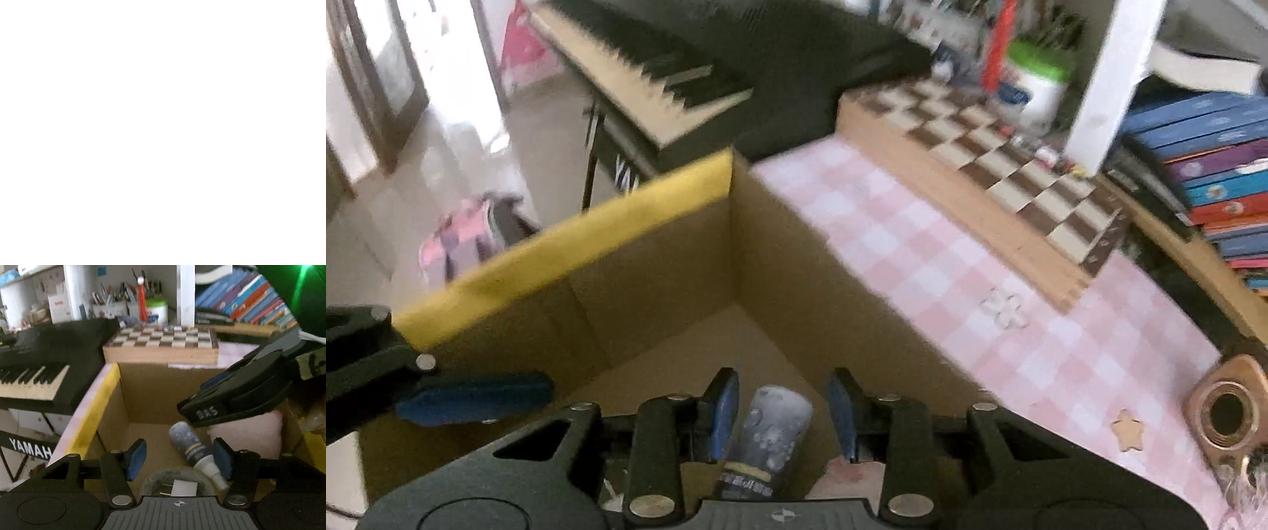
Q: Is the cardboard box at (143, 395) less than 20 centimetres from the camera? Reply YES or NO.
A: NO
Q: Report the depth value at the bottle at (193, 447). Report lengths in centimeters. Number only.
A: 24.9
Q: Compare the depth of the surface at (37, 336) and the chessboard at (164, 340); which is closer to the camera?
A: chessboard at (164, 340)
